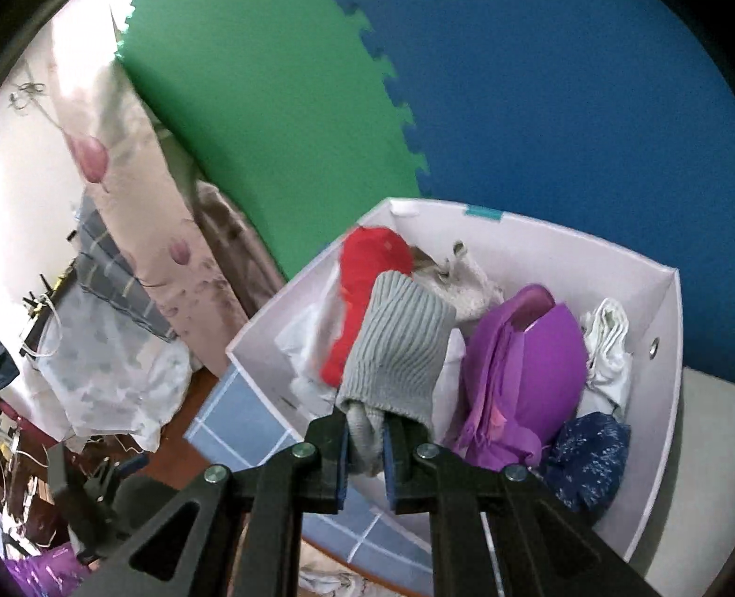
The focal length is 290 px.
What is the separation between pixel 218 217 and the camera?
69.5cm

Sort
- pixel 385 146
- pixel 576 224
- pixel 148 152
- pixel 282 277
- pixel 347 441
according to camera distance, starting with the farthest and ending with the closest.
pixel 282 277, pixel 148 152, pixel 385 146, pixel 576 224, pixel 347 441

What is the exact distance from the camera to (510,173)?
0.938 feet

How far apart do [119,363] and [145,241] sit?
26.34 inches

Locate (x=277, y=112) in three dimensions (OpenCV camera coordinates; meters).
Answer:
(-0.148, -0.313, 0.393)

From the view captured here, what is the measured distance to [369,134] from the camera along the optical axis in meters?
0.356

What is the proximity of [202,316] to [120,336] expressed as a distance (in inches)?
22.51

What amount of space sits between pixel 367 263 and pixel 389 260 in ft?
0.046

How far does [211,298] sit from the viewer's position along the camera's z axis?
666 millimetres

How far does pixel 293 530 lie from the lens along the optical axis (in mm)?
48

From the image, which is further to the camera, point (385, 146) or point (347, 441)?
point (385, 146)

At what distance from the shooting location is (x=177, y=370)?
98.0 cm

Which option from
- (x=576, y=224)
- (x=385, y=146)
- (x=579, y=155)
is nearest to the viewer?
(x=579, y=155)

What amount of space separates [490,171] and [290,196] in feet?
1.305

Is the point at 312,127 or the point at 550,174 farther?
the point at 312,127

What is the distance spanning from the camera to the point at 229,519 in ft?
0.175

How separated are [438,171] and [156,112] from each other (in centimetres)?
80.1

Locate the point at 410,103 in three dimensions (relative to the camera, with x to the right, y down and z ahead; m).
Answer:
(0.051, -0.235, 0.287)

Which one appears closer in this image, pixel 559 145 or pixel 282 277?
pixel 559 145

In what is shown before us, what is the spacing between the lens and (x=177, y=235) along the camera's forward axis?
0.586m

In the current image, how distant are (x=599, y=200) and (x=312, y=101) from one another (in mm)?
399

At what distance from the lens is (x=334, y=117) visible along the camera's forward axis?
0.360m

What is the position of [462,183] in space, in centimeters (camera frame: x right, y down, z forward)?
(12.2, -14.9, 33.7)
